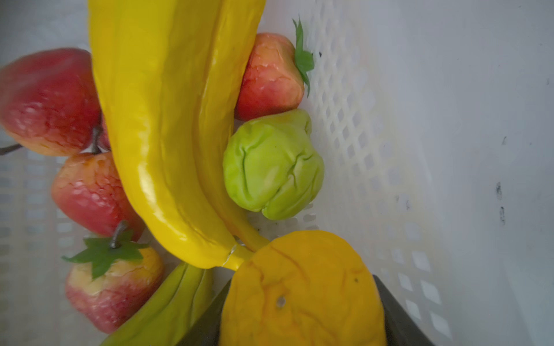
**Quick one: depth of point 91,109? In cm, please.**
13.4 cm

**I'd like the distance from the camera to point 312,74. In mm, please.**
133 mm

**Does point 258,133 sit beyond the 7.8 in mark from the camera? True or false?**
false

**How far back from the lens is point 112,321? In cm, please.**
12.8 cm

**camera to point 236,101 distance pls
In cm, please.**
13.3 cm

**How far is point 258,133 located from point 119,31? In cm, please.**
6.6 cm

